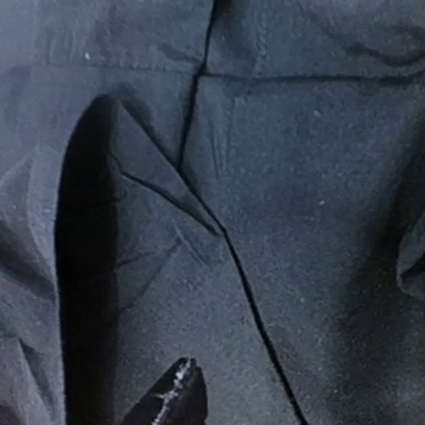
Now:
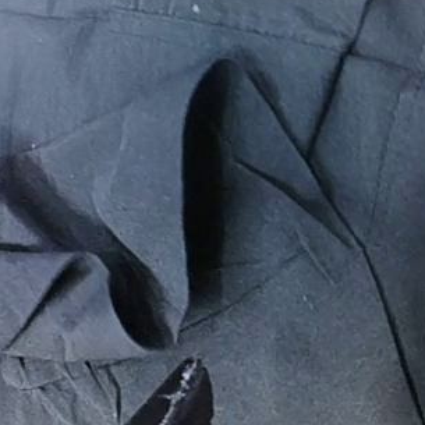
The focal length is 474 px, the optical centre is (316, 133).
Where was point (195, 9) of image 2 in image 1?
[87, 56]
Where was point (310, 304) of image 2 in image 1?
[190, 285]
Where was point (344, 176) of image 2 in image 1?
[204, 174]
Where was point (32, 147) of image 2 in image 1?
out of view
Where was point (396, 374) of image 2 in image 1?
[259, 337]
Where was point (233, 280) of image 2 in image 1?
[135, 274]
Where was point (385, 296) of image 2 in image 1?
[243, 270]
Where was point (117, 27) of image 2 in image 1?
[36, 79]
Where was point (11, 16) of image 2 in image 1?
out of view
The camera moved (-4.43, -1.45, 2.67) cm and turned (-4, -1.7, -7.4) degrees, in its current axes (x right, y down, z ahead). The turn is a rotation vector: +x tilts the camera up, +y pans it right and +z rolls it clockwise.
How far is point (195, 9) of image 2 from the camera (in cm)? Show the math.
Match in image 1: (87, 56)
Lens distortion: too large to triangulate
Depth by eye ≈ 15.8 cm
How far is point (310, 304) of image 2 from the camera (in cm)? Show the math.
Match in image 1: (190, 285)
Lens distortion: too large to triangulate
Depth by eye ≈ 13.8 cm
